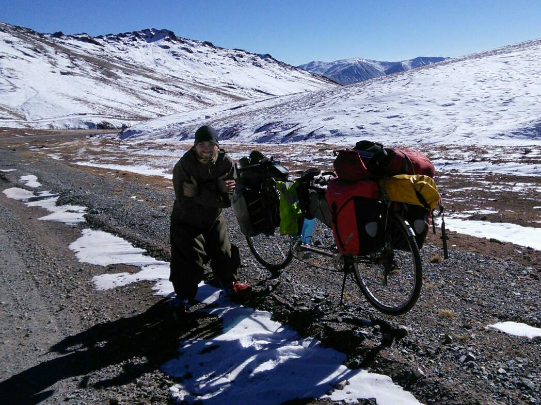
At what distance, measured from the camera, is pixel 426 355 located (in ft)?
11.5

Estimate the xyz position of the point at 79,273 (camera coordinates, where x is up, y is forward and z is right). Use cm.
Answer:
(-115, 618, -310)

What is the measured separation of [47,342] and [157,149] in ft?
143

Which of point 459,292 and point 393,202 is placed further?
point 459,292

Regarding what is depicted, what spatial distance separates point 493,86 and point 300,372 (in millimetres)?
59867

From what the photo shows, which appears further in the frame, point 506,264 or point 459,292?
point 506,264

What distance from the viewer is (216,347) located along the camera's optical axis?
391cm

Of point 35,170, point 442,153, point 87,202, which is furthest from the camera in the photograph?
point 442,153

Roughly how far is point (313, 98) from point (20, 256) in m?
68.5

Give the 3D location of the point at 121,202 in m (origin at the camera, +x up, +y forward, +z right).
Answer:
(0.01, 11.63, -4.55)

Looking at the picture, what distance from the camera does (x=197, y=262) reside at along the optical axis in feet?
15.2

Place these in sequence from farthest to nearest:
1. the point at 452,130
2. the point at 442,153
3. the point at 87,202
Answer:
the point at 452,130, the point at 442,153, the point at 87,202

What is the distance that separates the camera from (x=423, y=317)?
4211mm

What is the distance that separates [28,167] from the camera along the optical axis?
22.1 metres

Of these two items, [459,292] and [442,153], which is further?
[442,153]

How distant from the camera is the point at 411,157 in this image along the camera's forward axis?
12.9 feet

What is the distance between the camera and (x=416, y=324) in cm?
406

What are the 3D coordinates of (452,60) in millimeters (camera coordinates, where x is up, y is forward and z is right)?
(29842, 79625, 38153)

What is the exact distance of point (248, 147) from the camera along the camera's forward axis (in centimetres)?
4312

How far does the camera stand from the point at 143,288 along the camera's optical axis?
5.48 metres

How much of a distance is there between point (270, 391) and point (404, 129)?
41.9 metres

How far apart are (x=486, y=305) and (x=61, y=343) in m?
4.84

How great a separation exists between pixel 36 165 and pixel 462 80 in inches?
2270
